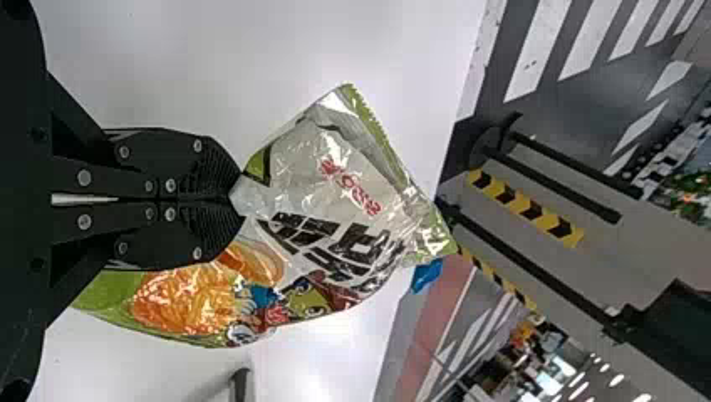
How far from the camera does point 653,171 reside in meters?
7.674

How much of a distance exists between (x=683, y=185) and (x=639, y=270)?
843.0 cm

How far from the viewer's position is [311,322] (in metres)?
0.578

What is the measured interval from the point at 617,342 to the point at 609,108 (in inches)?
147.27

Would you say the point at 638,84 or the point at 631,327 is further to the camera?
the point at 638,84

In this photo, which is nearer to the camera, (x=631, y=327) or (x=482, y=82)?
(x=631, y=327)

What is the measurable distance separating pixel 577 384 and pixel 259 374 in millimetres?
10610

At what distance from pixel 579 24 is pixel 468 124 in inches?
43.89

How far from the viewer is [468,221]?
5.508 feet

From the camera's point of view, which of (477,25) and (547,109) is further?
(547,109)

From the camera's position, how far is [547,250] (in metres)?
2.228

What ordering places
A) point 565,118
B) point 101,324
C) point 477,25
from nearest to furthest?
point 101,324 < point 477,25 < point 565,118

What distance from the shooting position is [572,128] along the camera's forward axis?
3.607 meters

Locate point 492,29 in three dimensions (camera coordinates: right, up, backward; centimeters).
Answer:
(67.2, 84.0, -178.1)

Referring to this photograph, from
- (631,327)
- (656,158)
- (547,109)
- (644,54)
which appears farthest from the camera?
(656,158)

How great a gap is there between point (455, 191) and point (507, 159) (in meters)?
0.431

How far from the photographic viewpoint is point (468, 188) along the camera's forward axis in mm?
2570

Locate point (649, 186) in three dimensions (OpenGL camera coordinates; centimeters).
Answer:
(623.2, 26.7, -763.4)

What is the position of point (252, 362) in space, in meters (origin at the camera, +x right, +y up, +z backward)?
(-0.150, -0.237, -0.524)

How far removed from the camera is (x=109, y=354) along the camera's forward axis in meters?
0.346

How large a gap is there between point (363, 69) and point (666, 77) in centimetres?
690.1

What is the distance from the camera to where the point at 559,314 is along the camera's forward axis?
2.328 m

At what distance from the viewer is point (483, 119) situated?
225.3cm
